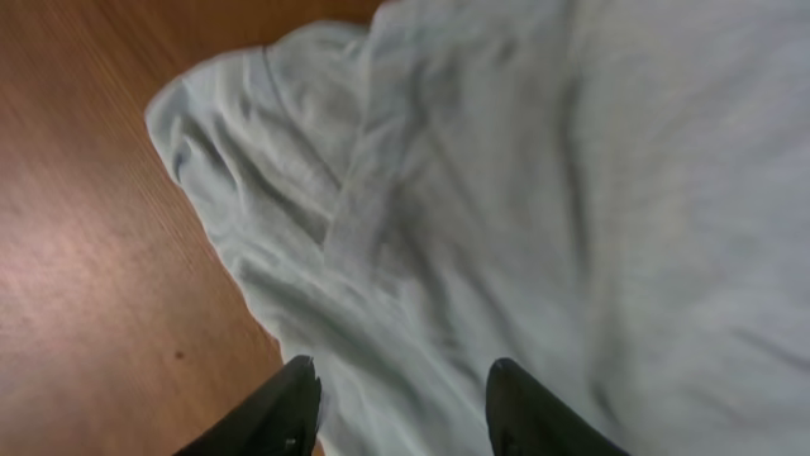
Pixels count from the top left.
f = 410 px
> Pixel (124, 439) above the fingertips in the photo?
no
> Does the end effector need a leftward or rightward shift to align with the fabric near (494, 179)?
right
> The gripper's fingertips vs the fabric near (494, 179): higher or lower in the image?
lower
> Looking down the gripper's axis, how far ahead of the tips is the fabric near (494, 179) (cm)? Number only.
10.3
